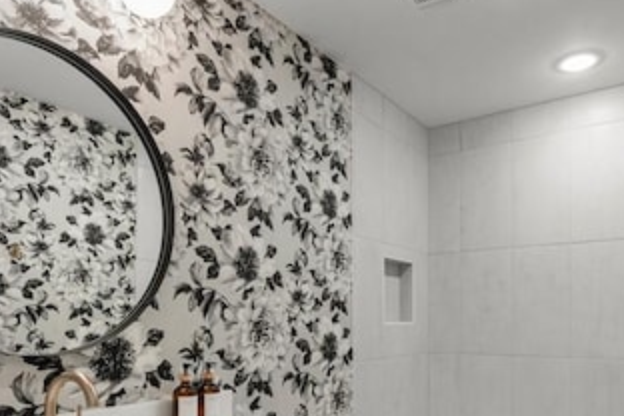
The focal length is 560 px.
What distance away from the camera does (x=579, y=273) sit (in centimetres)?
277

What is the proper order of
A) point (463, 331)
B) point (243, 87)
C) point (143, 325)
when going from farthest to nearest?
point (463, 331)
point (243, 87)
point (143, 325)

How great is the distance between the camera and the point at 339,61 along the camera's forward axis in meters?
2.61

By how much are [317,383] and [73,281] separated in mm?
1124

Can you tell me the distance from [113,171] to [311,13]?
1.08 m

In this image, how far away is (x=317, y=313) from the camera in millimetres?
2246

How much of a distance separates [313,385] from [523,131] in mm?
1849

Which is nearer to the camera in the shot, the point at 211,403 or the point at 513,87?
the point at 211,403

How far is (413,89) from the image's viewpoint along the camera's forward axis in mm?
2886

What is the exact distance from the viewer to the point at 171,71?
178 cm

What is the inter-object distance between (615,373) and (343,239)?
4.97 ft

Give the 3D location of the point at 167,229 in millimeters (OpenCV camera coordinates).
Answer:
(-422, 71, 1650)

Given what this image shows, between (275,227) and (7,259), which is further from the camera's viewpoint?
(275,227)

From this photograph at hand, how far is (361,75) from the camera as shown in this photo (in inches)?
108

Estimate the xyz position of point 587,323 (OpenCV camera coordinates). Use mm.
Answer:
(1398, 589, 2712)

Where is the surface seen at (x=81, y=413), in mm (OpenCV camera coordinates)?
(-568, 509, 1330)

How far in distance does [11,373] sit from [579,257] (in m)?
2.57

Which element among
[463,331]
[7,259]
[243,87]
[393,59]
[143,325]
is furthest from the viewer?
[463,331]

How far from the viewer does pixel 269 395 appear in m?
1.95

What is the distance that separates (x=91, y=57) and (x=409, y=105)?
1.89 m

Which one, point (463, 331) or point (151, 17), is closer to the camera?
point (151, 17)

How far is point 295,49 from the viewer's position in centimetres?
236

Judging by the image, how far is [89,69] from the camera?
1.53 metres
